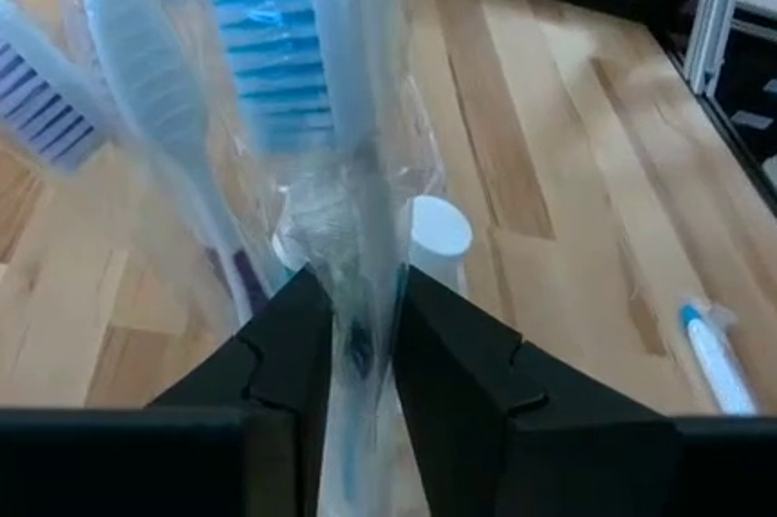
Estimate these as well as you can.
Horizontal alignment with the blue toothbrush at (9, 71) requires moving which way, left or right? Left.
